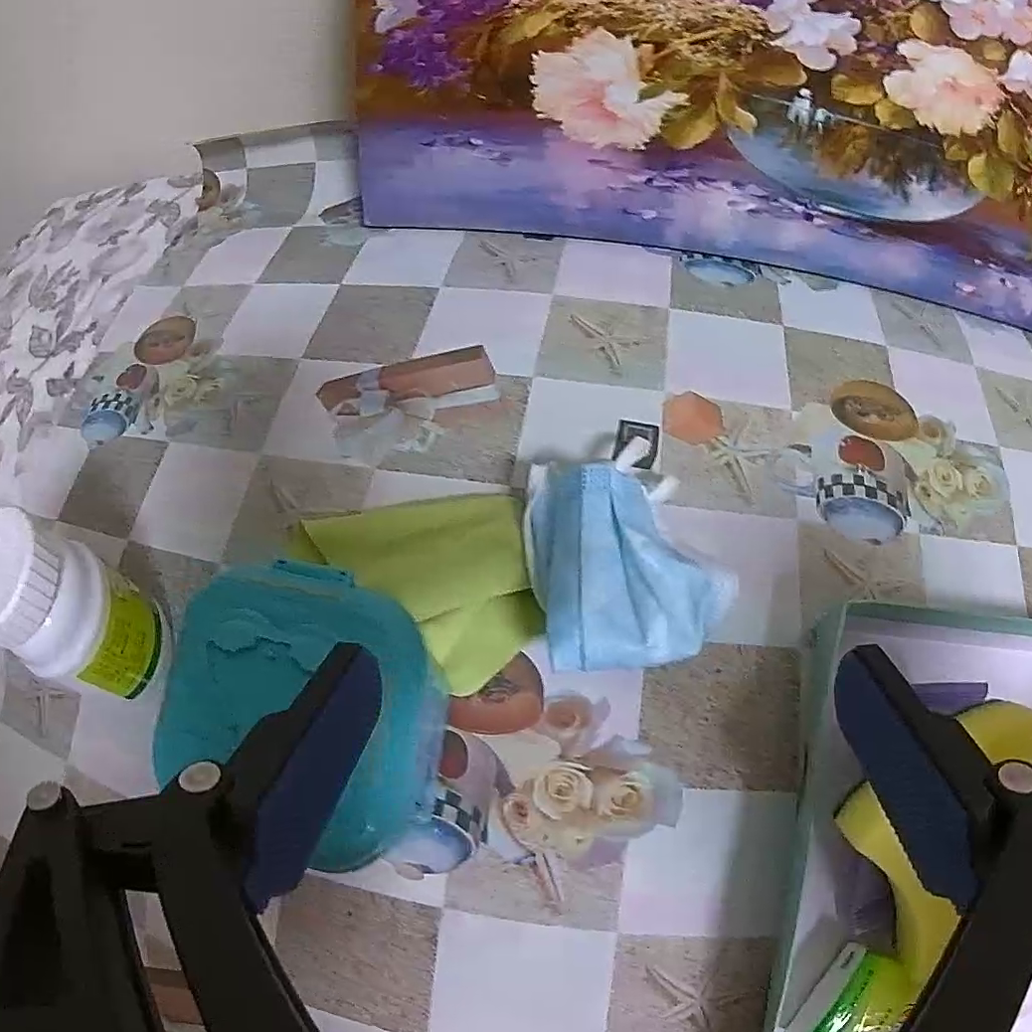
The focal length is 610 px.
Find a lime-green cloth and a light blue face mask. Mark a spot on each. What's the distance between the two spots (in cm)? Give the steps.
Lime-green cloth: at (448, 562), depth ≈ 23.8 cm
Light blue face mask: at (625, 598), depth ≈ 21.7 cm
Gap across the image ≈ 7.0 cm
Depth gap = 23.8 - 21.7 = 2.1 cm
Total distance = √(gap across the image² + depth gap²) = √(7.0² + 2.1²) = 7.3 cm
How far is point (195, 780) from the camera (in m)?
0.066
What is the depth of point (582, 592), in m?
0.214
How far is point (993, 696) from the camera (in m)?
0.229
